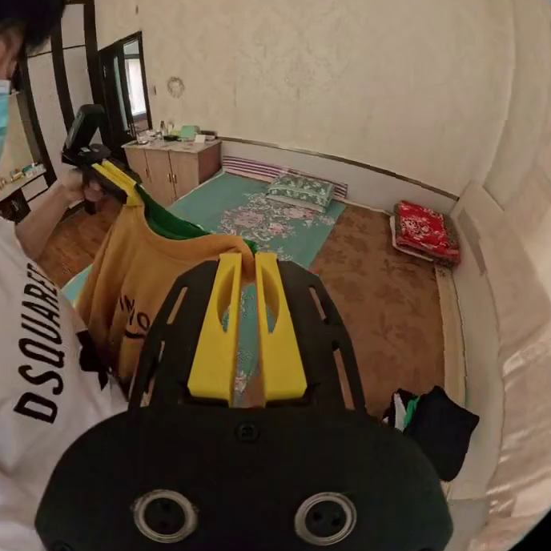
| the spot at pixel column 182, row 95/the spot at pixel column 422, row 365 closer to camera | spot at pixel column 422, row 365 |
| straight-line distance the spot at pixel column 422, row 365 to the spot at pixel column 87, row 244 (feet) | 10 |
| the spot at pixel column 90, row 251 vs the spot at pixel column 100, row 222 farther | spot at pixel column 100, row 222 |
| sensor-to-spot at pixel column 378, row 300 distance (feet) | 4 |
